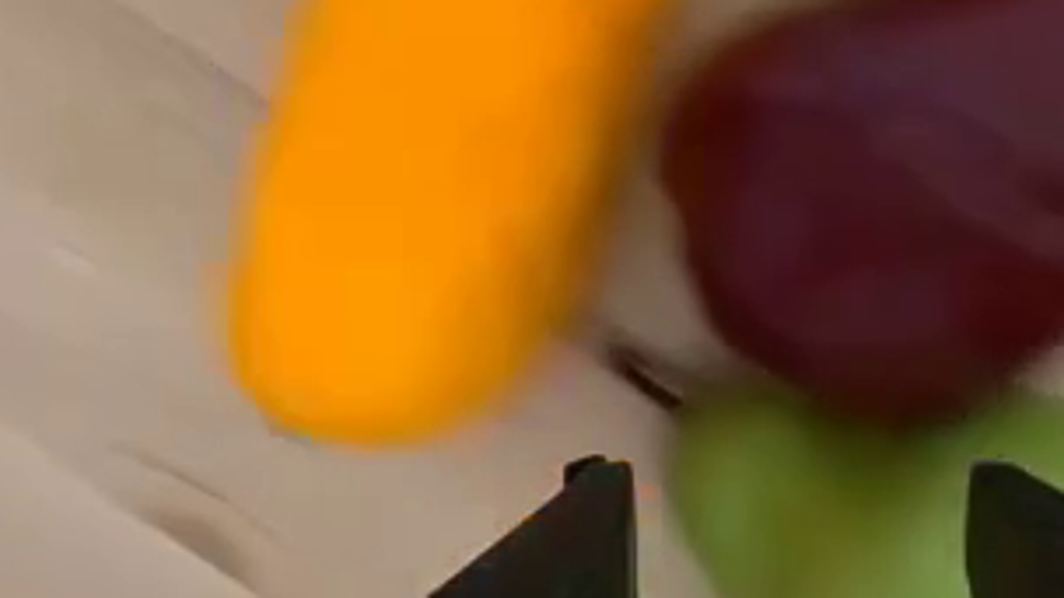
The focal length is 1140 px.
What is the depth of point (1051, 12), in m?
0.148
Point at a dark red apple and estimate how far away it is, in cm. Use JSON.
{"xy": [953, 141], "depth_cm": 14.9}
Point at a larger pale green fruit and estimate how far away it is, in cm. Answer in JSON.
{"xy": [824, 501], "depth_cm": 17.6}
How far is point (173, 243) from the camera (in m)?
0.226
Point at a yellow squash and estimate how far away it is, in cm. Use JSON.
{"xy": [481, 19], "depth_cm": 16.6}
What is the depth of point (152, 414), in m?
0.235
